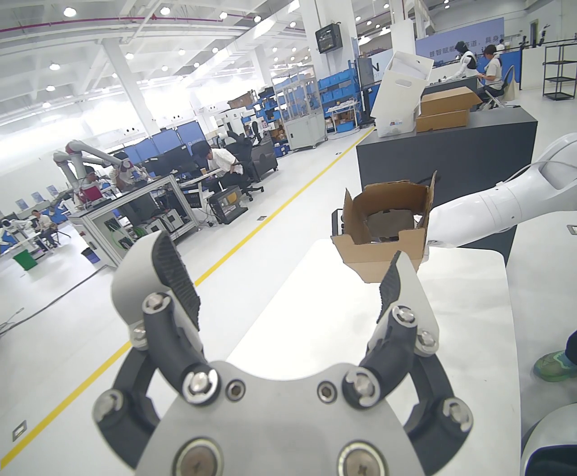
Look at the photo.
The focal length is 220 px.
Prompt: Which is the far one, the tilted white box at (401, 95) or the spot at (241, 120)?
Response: The spot at (241, 120).

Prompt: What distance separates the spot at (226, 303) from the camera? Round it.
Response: Approximately 6 feet.

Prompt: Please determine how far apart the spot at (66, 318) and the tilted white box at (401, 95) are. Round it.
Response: Approximately 12 feet.

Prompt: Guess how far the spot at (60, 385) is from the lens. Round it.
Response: Approximately 5 feet.

